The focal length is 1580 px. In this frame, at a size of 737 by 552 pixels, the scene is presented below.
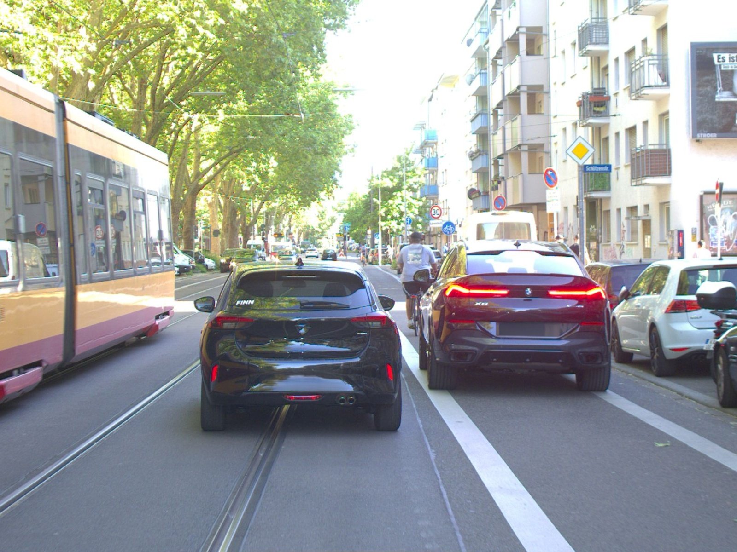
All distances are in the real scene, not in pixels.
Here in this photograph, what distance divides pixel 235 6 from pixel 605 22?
14.6 m

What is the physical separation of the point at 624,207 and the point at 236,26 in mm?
16042

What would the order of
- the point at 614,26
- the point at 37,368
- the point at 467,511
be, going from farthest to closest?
the point at 614,26, the point at 37,368, the point at 467,511

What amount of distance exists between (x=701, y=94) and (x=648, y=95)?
403 cm

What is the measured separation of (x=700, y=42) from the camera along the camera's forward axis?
1810 inches

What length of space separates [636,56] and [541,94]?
62.0 feet

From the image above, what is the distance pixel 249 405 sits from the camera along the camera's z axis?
12592 millimetres

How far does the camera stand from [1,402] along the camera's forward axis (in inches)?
580

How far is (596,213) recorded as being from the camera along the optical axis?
64.9 metres

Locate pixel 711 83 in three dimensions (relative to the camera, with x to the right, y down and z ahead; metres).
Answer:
(9.88, -5.51, 45.62)

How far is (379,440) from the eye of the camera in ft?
42.6

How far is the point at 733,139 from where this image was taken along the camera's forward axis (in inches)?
1812

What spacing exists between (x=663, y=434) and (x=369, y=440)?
8.67 ft

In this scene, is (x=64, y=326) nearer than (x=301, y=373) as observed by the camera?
No

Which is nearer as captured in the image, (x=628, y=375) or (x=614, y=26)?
(x=628, y=375)

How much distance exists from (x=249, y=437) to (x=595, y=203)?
2093 inches

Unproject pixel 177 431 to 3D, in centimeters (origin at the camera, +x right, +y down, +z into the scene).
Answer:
(-164, 132, 1346)

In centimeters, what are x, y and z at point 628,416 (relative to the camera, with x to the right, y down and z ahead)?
(251, 134, 1525)

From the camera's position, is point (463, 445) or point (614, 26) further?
point (614, 26)

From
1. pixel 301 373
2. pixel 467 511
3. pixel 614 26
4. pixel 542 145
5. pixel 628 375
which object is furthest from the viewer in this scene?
pixel 542 145

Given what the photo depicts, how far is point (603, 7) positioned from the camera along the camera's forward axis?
6240 cm

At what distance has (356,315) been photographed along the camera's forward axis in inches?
502

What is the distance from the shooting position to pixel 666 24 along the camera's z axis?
166ft
